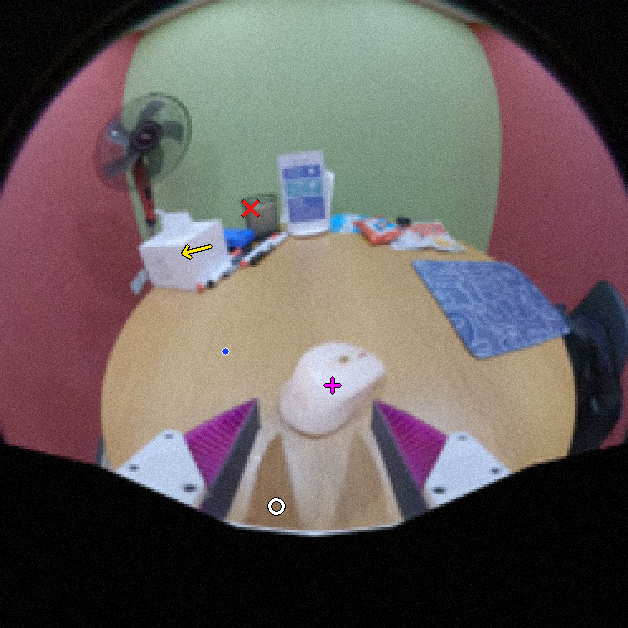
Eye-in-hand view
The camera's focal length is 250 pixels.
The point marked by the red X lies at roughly twenty inches from the camera.
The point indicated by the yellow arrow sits fourteen inches from the camera.
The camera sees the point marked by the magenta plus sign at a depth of eight inches.
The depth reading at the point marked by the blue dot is eleven inches.
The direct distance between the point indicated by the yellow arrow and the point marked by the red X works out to nine inches.
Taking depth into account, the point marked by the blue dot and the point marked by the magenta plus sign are six inches apart.
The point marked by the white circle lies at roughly six inches from the camera.
